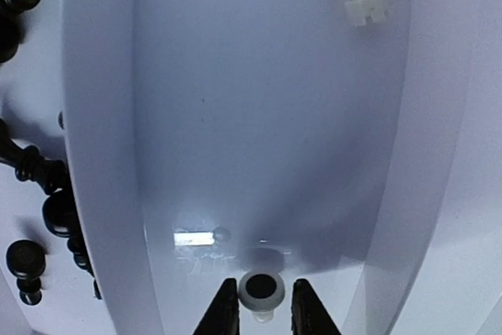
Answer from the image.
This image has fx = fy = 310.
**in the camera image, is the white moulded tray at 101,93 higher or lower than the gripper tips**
Higher

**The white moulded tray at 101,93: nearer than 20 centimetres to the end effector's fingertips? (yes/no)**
Yes

